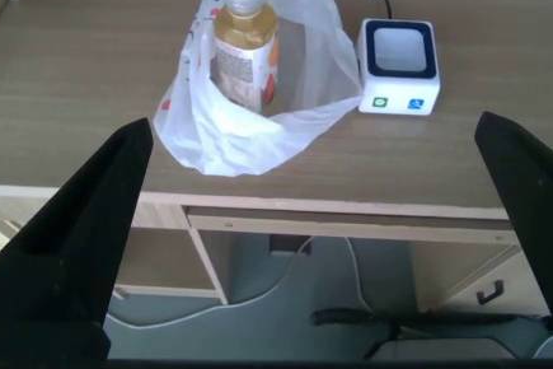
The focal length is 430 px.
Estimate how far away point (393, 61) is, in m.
0.50
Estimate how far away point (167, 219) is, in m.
0.57
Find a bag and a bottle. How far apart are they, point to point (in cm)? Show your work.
Bag: at (229, 141), depth ≈ 41.4 cm
Bottle: at (245, 20), depth ≈ 40.6 cm
Gap in the image plane ≈ 11.7 cm
Depth gap = 41.4 - 40.6 = 0.8 cm
Distance = √(gap in the image plane² + depth gap²) = √(11.7² + 0.8²) = 11.7 cm
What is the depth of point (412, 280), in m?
1.09
